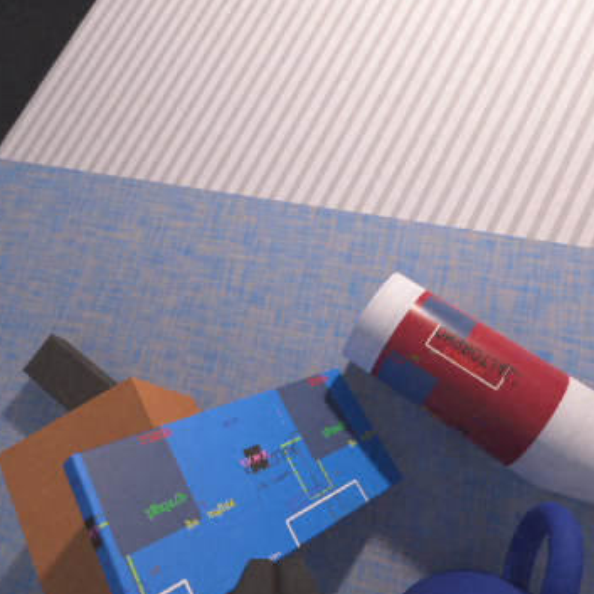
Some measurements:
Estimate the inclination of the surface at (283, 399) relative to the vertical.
39 degrees

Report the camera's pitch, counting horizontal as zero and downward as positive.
73 degrees

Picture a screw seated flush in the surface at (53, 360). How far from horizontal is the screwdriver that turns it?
90 degrees

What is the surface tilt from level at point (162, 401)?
90 degrees

